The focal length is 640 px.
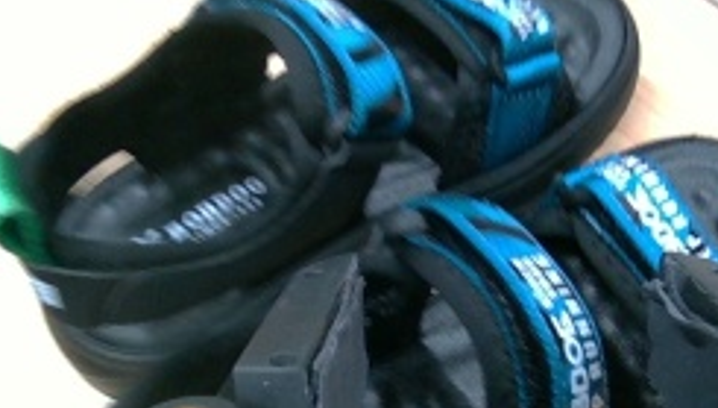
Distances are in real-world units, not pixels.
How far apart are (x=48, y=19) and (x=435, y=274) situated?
0.205 meters

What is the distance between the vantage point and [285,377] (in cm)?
7.0

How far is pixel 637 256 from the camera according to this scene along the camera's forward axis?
125mm

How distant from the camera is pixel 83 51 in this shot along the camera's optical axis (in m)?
0.256

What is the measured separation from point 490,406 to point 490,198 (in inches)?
2.92

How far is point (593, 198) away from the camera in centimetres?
14.4

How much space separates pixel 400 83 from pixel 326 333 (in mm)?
82

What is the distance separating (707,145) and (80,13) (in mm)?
230

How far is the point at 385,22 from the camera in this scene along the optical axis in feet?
0.600

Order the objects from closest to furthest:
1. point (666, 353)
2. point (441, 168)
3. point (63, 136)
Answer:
1. point (666, 353)
2. point (63, 136)
3. point (441, 168)

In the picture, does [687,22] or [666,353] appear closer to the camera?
[666,353]

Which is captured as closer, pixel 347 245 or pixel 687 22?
pixel 347 245

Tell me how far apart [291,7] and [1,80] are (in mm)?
156

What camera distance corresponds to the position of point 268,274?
0.495 ft

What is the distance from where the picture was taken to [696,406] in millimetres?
78

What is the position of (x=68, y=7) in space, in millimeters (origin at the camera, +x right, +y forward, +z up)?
(-108, 267, 74)

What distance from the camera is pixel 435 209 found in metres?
0.138

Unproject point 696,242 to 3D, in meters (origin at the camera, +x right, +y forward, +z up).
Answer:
(0.074, 0.130, -0.008)

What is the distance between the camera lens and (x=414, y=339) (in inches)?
5.34

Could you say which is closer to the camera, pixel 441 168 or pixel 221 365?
pixel 221 365

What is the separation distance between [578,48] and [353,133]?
9.3 centimetres

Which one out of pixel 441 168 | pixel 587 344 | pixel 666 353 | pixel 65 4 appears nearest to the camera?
pixel 666 353

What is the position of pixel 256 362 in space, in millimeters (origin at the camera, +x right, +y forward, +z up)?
(-11, 72, -18)
